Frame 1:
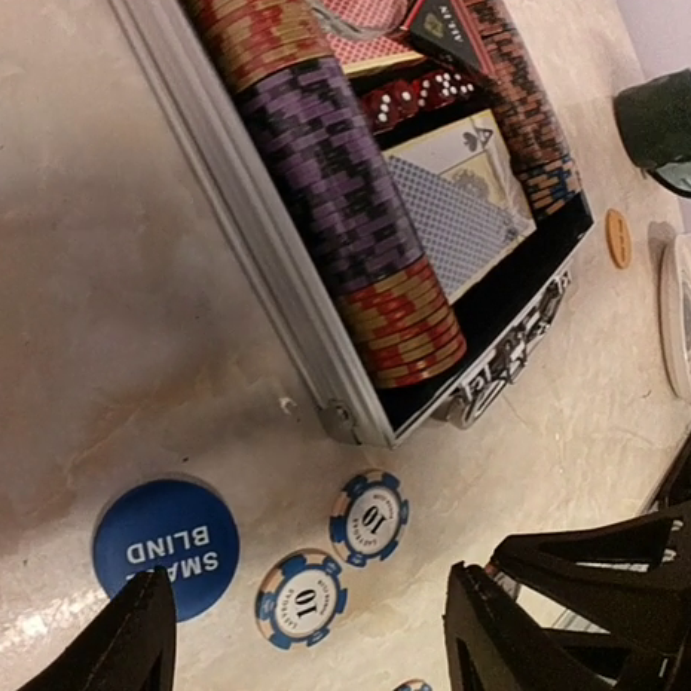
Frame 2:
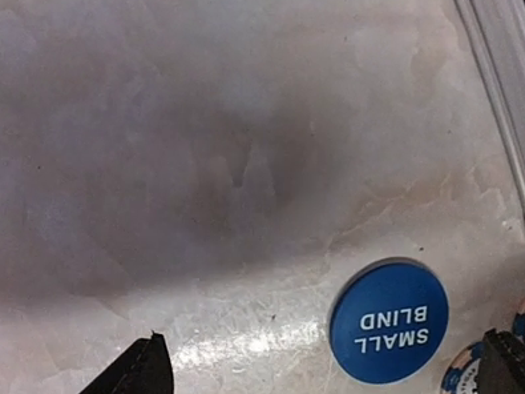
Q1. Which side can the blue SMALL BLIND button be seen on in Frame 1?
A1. Left

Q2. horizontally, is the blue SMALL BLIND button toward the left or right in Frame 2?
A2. Right

